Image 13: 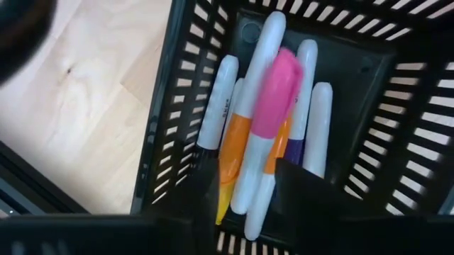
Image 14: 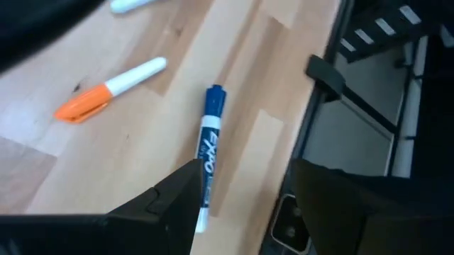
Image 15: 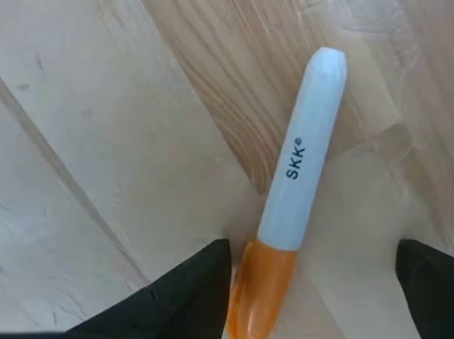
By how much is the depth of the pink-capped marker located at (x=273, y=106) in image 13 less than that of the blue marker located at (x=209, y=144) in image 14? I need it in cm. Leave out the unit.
8.1
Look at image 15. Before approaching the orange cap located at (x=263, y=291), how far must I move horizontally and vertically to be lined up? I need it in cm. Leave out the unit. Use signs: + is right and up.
(-1.4, -0.4)
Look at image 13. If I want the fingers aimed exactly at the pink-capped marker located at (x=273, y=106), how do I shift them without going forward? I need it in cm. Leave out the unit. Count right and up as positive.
(+1.1, +2.9)
